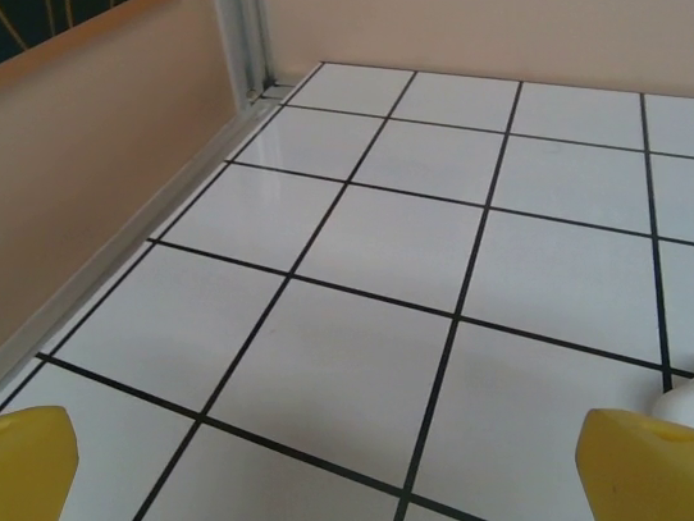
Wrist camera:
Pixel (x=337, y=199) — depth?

361 millimetres

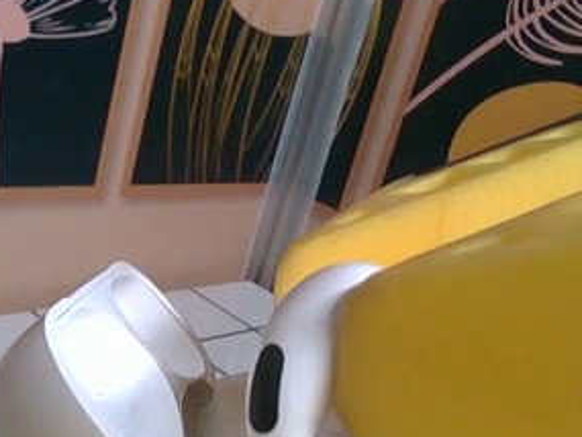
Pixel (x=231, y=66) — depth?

829 millimetres

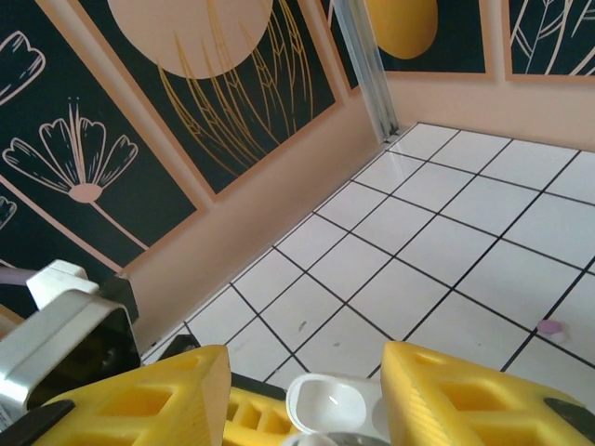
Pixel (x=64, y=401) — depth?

64 millimetres

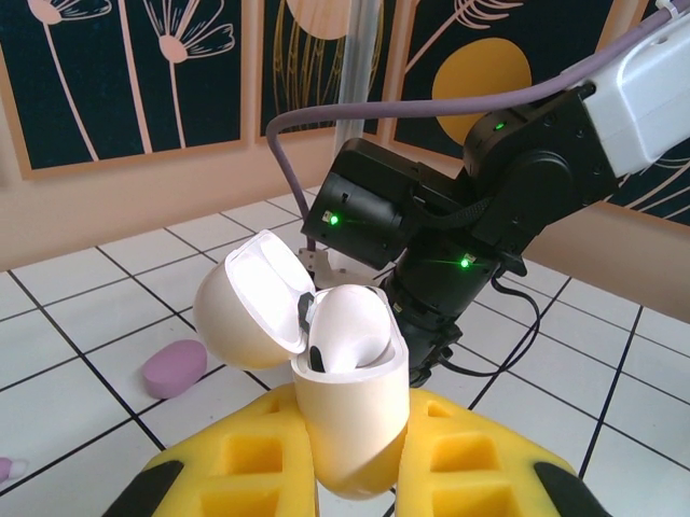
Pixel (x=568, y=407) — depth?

417 millimetres

